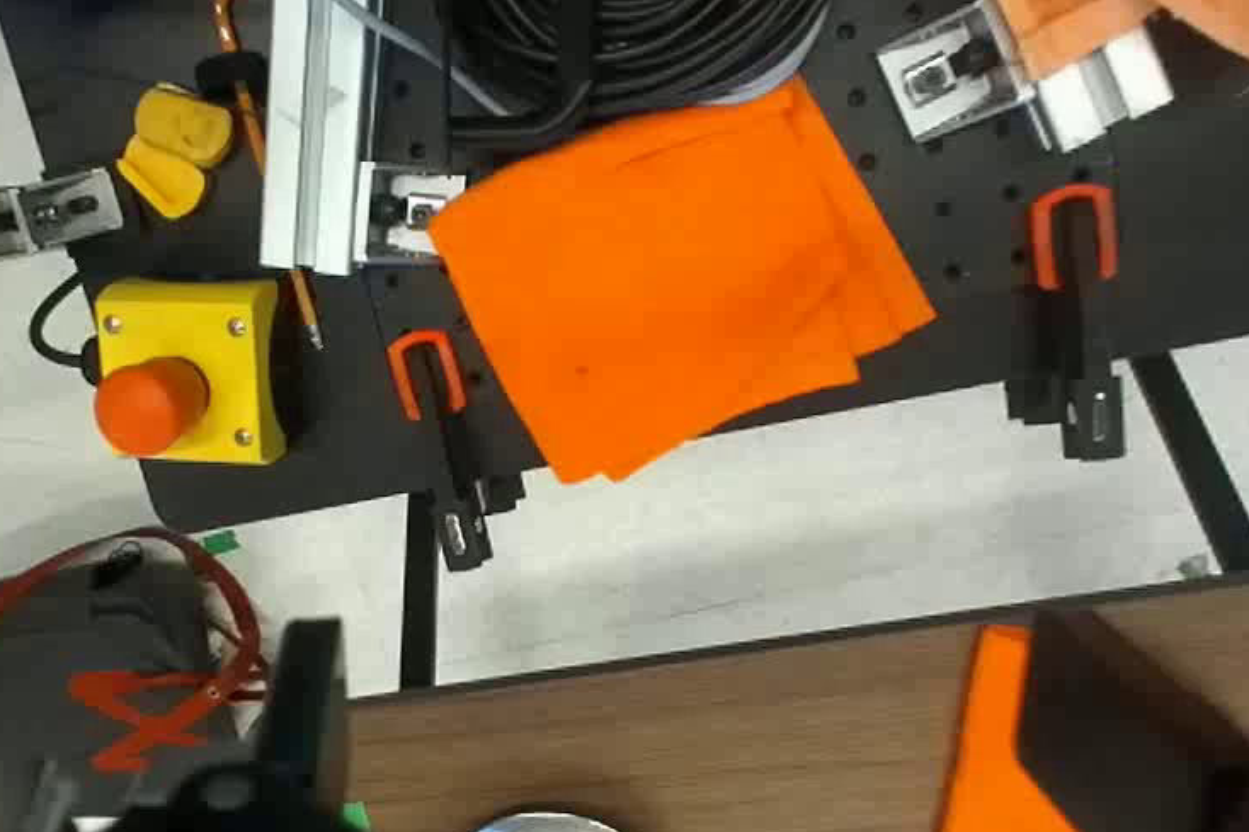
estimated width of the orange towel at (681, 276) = 17.0 centimeters
